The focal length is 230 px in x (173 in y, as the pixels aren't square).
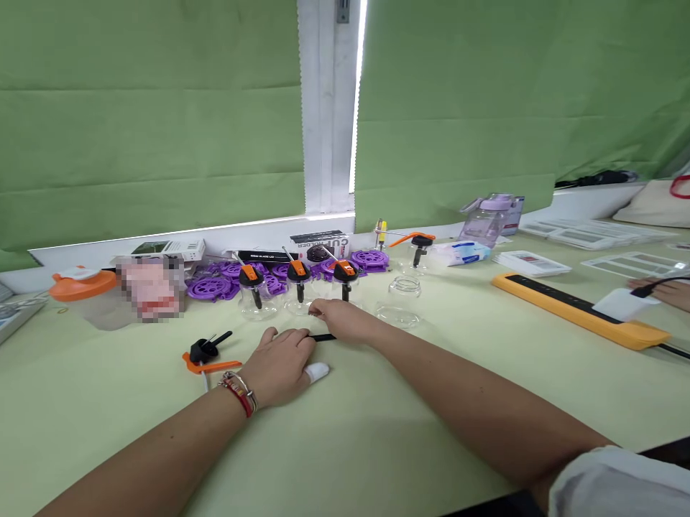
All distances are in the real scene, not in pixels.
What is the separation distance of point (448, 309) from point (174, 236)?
625mm

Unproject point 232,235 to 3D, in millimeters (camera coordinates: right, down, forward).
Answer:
(-299, -82, 566)

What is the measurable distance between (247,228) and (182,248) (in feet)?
0.573

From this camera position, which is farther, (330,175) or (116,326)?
(330,175)

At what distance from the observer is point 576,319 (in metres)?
0.468

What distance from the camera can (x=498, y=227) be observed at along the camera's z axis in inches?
29.82

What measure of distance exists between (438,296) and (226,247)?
0.525 m

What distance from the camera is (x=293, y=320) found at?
1.406ft

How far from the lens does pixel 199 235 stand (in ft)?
1.689

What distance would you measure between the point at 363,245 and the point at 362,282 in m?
0.188

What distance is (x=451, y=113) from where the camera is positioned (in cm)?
63.1

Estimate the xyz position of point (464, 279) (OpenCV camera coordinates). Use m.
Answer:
(0.265, 0.063, 0.603)

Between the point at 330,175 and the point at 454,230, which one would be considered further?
the point at 454,230

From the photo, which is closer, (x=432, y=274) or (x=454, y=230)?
(x=432, y=274)

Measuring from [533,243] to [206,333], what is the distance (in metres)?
0.966

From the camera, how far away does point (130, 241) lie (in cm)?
46.1

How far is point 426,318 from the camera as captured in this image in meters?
0.460

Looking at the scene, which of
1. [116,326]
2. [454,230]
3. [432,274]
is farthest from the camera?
[454,230]

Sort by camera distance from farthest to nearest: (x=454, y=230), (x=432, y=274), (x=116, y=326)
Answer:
(x=454, y=230)
(x=432, y=274)
(x=116, y=326)

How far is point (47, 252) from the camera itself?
16.27 inches

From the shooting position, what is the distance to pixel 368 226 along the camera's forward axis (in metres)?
0.707

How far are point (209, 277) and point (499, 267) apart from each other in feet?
2.352

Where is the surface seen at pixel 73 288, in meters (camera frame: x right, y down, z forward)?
(-0.440, 0.066, 0.289)
